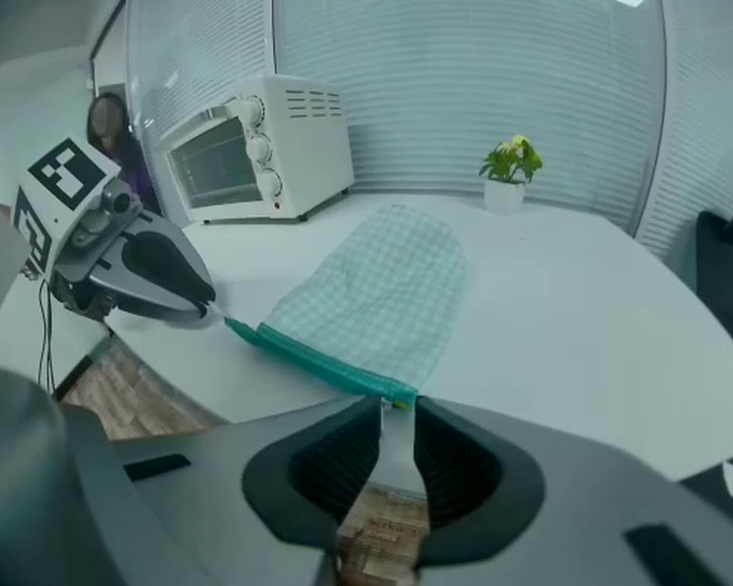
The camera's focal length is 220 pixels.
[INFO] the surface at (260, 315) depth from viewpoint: 0.229 meters
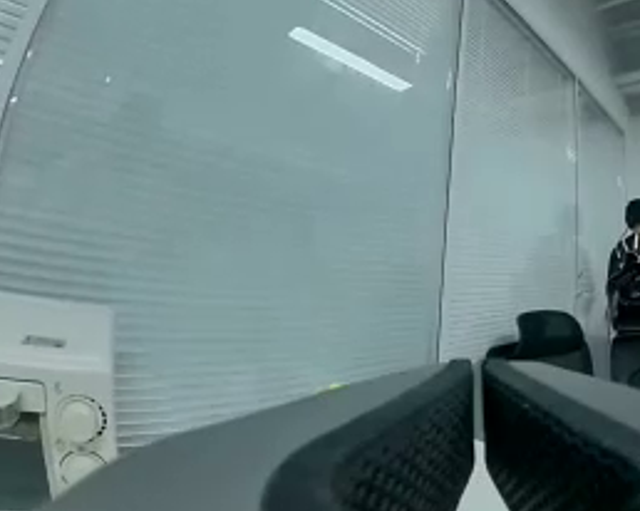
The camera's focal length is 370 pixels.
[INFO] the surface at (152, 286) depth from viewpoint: 0.694 meters
